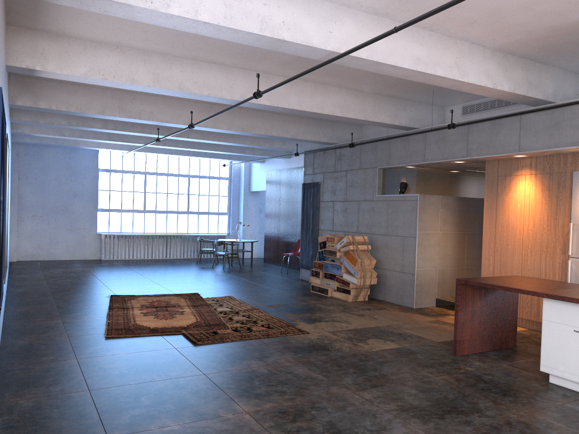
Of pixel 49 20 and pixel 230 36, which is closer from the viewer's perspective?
pixel 230 36

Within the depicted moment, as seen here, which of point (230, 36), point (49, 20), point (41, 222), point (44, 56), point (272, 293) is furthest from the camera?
point (41, 222)

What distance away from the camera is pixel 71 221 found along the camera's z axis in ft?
52.6

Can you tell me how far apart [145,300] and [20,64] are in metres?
4.39

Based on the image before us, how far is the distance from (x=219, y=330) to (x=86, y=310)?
106 inches

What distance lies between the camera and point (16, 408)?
417 centimetres

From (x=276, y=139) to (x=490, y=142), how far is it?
267 inches

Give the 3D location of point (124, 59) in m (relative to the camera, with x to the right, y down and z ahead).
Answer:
(-2.63, -2.37, 7.05)

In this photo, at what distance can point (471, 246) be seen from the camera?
10097 millimetres

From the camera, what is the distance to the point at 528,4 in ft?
17.2

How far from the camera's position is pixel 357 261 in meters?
9.81

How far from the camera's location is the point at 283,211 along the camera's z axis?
16233 millimetres

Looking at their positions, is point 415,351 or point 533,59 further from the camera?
point 533,59

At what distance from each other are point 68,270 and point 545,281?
38.8 ft

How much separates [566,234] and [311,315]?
4132 mm

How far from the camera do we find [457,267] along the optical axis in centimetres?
992

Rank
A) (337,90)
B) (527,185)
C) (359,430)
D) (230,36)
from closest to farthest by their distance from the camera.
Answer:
1. (359,430)
2. (230,36)
3. (527,185)
4. (337,90)

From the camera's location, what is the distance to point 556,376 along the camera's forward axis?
5234 mm

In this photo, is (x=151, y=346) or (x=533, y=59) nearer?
(x=151, y=346)

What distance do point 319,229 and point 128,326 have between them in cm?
609

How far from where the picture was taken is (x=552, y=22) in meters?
5.71

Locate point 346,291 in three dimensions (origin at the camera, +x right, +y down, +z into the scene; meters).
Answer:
(0.72, 1.26, 9.99)

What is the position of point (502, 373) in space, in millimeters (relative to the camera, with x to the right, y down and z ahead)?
(2122, 1616, 5544)
